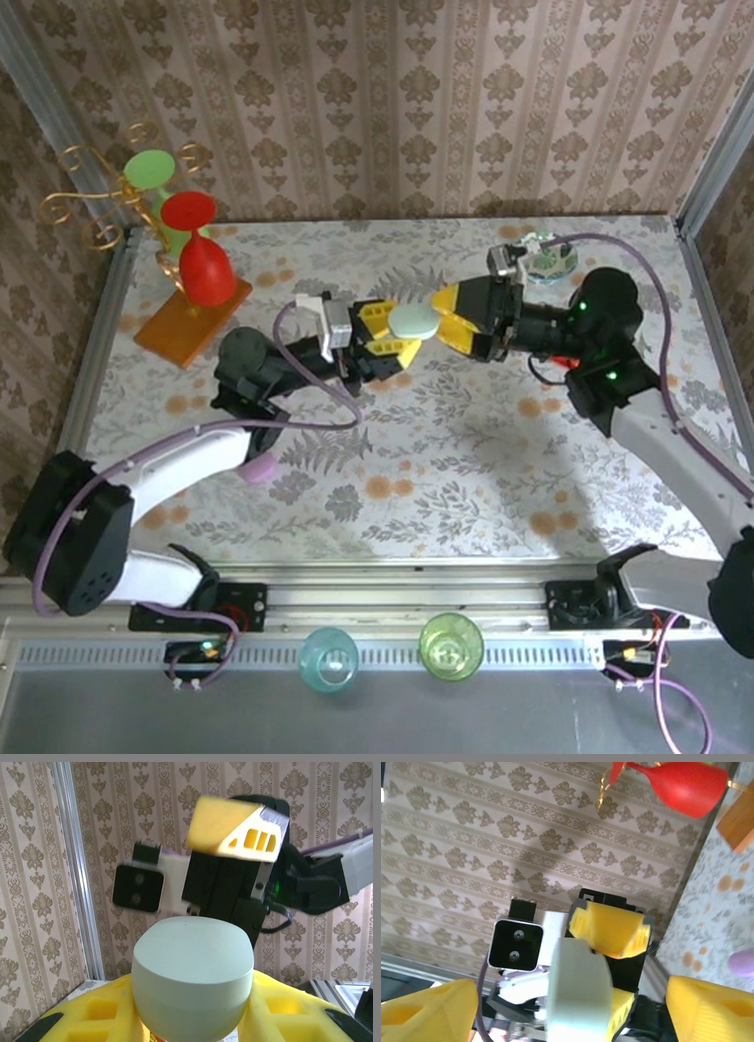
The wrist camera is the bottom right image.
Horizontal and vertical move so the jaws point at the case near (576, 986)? right by 0.2 cm / up by 0.4 cm
